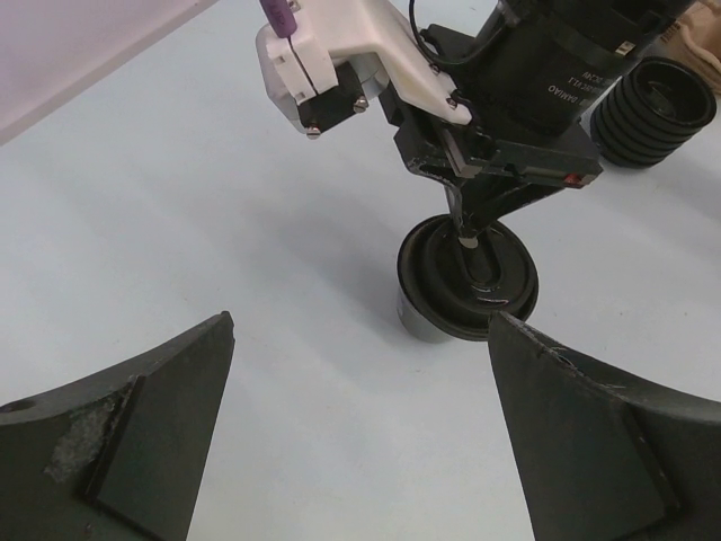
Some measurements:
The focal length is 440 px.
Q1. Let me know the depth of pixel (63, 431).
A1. about 6.6 centimeters

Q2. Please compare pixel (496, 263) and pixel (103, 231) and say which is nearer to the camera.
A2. pixel (496, 263)

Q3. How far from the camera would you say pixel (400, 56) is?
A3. about 16.2 centimeters

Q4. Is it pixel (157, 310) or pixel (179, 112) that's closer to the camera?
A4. pixel (157, 310)

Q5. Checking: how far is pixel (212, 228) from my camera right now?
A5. about 40.6 centimeters

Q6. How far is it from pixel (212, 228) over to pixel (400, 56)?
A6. about 29.1 centimeters

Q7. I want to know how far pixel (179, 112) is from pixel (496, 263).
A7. about 36.3 centimeters

